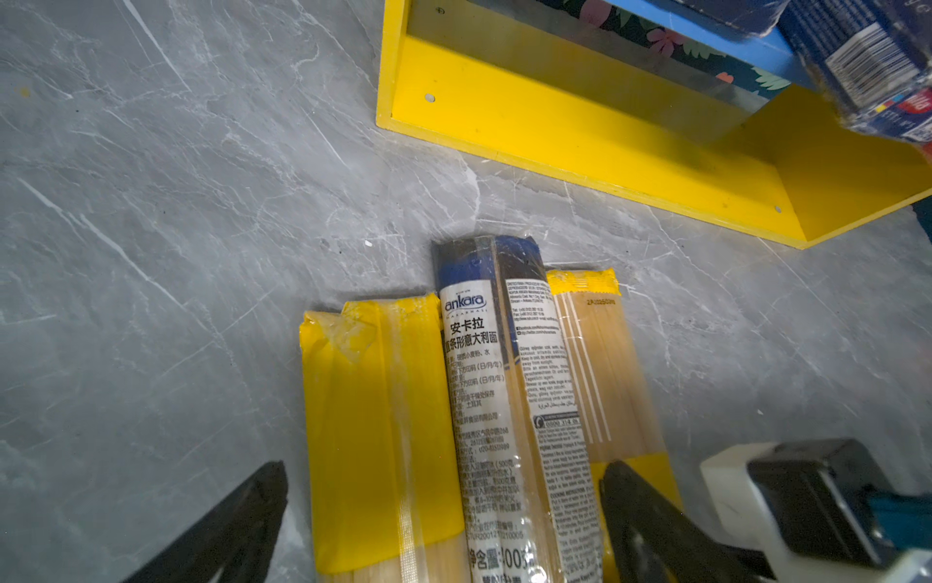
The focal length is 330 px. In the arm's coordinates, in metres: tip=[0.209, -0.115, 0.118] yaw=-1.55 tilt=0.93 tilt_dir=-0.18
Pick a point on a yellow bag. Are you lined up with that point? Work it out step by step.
Yellow bag: at (386, 505)
Going straight down, the gripper lands at: (400, 472)
Error right in the picture ≈ -0.005 m
Error up in the picture ≈ -0.014 m
Picture right, in the arm's axes = (cos(yaw), sin(yaw)) = (cos(-1.55), sin(-1.55)) = (0.021, -1.000)
Picture up, in the arm's axes = (-sin(yaw), cos(yaw)) = (1.000, 0.021)
Move = error right * picture right + error up * picture up = -0.005 * (0.021, -1.000) + (-0.014) * (1.000, 0.021) = (-0.014, 0.005) m
Target = tip + move = (0.209, -0.115) + (-0.014, 0.005) = (0.195, -0.110) m
Distance to move = sqrt((-0.014)^2 + 0.005^2) = 0.015 m
Lined up (within 0.02 m)? 0.015 < 0.02, so yes
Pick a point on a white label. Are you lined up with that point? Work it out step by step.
White label: at (541, 351)
Going straight down, the gripper lands at: (400, 472)
Error right in the picture ≈ 0.083 m
Error up in the picture ≈ 0.062 m
Picture right, in the arm's axes = (cos(yaw), sin(yaw)) = (cos(-1.55), sin(-1.55)) = (0.021, -1.000)
Picture up, in the arm's axes = (-sin(yaw), cos(yaw)) = (1.000, 0.021)
Move = error right * picture right + error up * picture up = 0.083 * (0.021, -1.000) + 0.062 * (1.000, 0.021) = (0.064, -0.082) m
Target = tip + move = (0.209, -0.115) + (0.064, -0.082) = (0.273, -0.197) m
Distance to move = sqrt(0.064^2 + (-0.082)^2) = 0.104 m
Lined up (within 0.02 m)? 0.104 >= 0.02, so no
